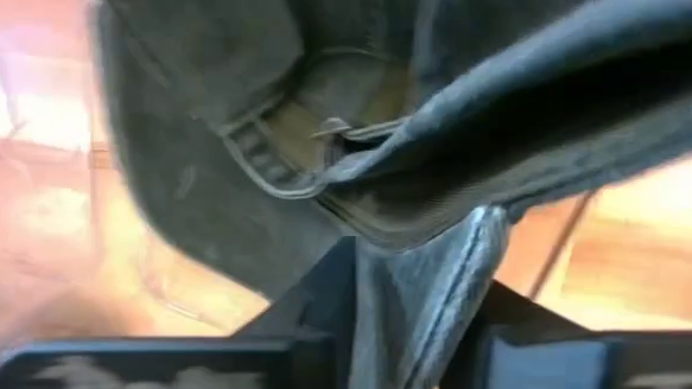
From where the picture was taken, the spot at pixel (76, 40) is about 19 centimetres away.
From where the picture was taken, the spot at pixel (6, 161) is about 23 centimetres away.
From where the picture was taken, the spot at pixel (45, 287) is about 25 centimetres away.
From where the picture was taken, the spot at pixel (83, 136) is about 21 centimetres away.
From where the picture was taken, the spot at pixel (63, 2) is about 19 centimetres away.
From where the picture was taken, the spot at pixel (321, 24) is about 16 centimetres away.
